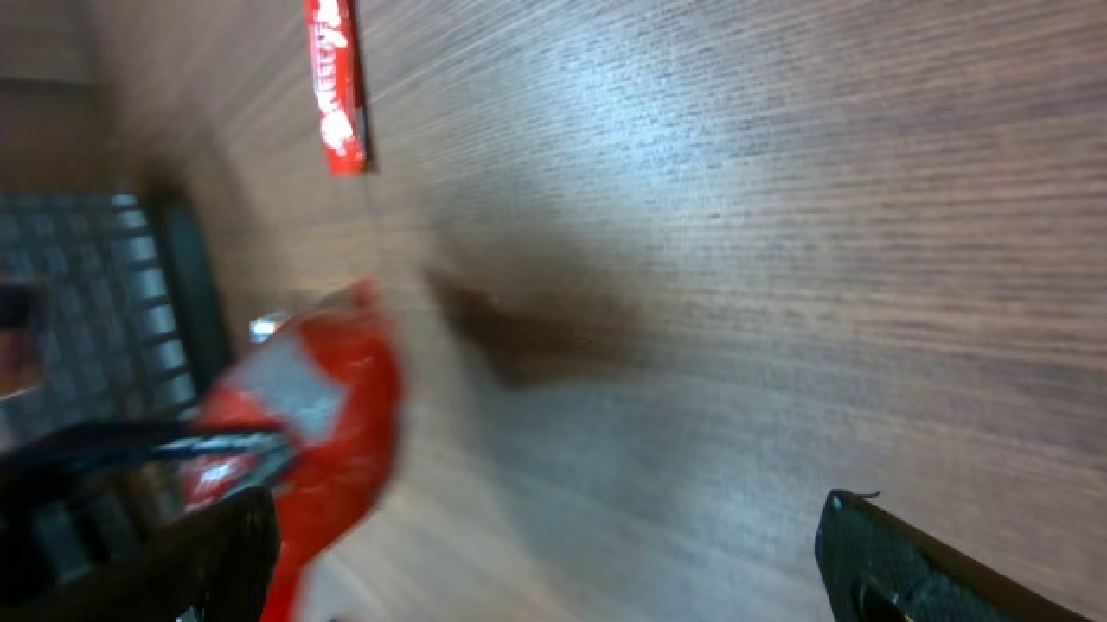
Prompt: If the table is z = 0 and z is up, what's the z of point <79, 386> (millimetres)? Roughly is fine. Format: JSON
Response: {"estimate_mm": 125}

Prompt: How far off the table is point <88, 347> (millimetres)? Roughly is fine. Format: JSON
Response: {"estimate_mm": 111}

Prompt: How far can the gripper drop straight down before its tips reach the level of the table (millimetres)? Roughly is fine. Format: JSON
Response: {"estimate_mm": 98}

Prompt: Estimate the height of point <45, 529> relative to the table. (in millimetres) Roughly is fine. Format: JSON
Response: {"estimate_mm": 162}

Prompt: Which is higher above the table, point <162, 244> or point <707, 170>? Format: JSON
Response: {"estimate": "point <162, 244>"}

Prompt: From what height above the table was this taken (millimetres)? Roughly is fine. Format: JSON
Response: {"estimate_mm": 154}

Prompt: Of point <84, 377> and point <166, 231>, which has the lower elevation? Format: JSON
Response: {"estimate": "point <166, 231>"}

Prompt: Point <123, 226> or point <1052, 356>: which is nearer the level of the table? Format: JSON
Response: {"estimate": "point <1052, 356>"}

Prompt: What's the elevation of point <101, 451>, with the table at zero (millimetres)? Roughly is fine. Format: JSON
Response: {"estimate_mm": 143}

